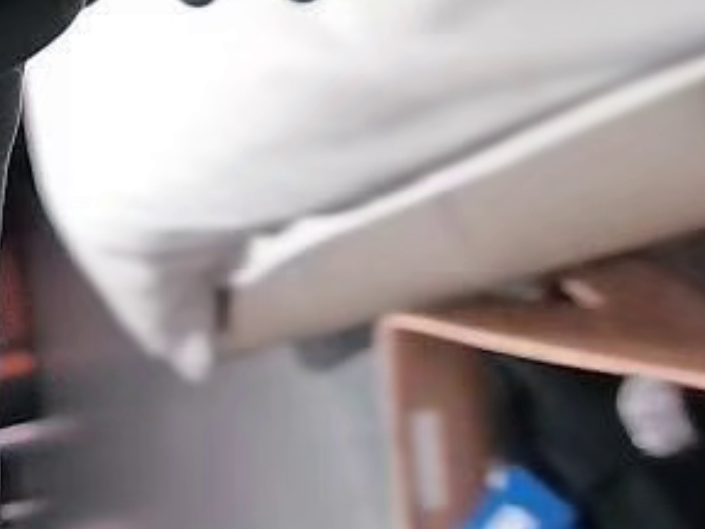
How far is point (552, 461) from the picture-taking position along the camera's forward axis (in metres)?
0.57

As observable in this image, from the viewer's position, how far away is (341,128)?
0.53 meters

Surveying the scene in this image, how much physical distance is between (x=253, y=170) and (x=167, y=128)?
7.7 centimetres

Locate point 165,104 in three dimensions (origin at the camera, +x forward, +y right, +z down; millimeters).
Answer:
(576, -141, -125)

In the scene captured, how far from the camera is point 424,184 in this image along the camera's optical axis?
0.63 metres

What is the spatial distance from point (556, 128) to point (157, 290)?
1.665 feet

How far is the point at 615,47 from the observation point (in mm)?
422

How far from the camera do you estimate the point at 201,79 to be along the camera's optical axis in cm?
52.9

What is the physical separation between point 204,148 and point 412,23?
22.1cm

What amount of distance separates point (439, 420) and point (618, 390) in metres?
0.21

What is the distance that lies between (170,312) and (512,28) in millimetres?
626

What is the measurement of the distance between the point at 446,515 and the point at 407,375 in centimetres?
13.6

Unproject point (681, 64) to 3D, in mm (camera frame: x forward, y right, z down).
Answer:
(455, 176, -111)

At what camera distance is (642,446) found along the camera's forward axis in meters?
0.55

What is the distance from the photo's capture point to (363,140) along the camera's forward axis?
0.54 metres

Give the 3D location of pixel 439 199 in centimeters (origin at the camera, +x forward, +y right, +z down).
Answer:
(63.0, 6.8, -5.3)

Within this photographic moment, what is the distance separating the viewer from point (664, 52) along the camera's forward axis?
0.43 m

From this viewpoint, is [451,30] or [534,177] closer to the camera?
[451,30]

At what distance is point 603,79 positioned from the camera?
0.46 m

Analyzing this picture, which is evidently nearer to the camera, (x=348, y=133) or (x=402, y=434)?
(x=348, y=133)
